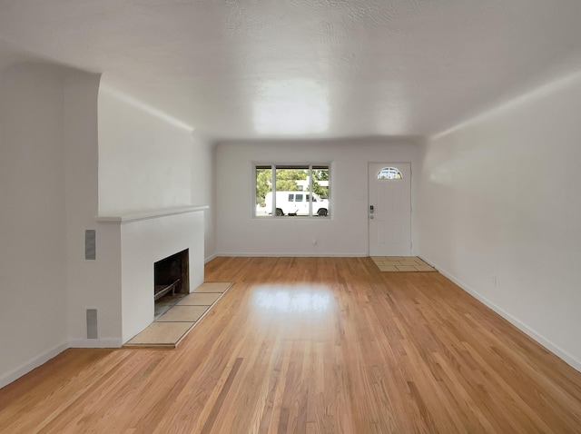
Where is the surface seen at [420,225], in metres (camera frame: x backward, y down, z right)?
(-7.11, 0.18, 2.71)

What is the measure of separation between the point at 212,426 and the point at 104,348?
1.58 meters

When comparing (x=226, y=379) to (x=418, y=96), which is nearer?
(x=226, y=379)

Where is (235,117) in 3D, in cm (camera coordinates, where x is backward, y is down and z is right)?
(-461, -134, -74)

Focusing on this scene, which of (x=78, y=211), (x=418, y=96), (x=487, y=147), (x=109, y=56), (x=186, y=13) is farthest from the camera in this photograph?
(x=487, y=147)

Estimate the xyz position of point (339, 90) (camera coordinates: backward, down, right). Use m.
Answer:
(-3.31, -1.22, 0.47)

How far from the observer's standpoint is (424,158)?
270 inches

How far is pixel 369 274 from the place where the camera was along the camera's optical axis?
5797 mm

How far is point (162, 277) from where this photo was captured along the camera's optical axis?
4.62 meters

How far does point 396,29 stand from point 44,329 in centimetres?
342

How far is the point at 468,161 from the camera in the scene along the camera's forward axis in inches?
186

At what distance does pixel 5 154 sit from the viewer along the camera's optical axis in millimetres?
2482

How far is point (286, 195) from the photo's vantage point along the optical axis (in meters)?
7.55

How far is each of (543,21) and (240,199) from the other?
6087mm

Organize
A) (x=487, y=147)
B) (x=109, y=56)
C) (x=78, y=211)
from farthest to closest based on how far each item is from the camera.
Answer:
(x=487, y=147) → (x=78, y=211) → (x=109, y=56)

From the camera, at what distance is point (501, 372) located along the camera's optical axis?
2.60 m

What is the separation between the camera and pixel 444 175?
572 centimetres

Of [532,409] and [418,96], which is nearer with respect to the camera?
[532,409]

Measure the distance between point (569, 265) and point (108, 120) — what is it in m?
4.21

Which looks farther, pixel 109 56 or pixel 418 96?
pixel 418 96

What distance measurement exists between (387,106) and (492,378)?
2905 mm

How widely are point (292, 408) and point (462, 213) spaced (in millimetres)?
3923

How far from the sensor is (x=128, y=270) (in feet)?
10.3
